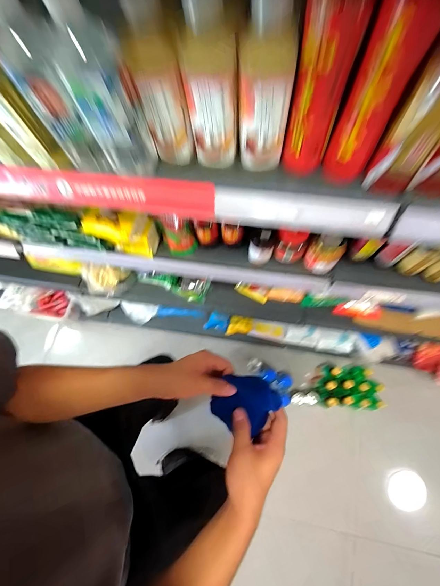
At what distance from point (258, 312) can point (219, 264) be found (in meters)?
0.334

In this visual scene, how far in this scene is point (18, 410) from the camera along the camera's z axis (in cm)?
35.3

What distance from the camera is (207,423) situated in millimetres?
1096

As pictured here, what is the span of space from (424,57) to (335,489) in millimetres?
1293

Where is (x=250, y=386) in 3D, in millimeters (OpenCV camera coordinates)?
(47, 143, 368)

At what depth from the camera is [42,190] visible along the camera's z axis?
0.468 meters

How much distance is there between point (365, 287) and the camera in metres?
0.626

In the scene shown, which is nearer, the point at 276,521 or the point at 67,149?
the point at 67,149

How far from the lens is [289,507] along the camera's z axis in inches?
37.57

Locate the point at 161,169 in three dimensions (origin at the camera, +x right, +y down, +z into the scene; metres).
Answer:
(-0.095, -0.202, 0.435)

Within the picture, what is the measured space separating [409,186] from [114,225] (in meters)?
0.533

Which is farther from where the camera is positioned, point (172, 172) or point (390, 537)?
point (390, 537)

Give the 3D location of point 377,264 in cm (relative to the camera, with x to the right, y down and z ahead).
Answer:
(40.0, -7.0, 61.9)

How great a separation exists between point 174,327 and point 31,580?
3.306ft

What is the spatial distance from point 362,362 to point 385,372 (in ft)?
0.791

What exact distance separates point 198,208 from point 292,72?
204mm

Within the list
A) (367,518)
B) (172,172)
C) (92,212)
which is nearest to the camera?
(172,172)

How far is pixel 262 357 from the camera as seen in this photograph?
122.2cm

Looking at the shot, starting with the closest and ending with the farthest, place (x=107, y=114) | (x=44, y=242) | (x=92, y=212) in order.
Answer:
(x=107, y=114) → (x=92, y=212) → (x=44, y=242)

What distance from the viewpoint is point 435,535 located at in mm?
1180

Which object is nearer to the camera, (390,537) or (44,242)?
(44,242)

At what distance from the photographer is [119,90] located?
315mm

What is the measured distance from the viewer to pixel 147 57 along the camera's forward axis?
30.1 cm
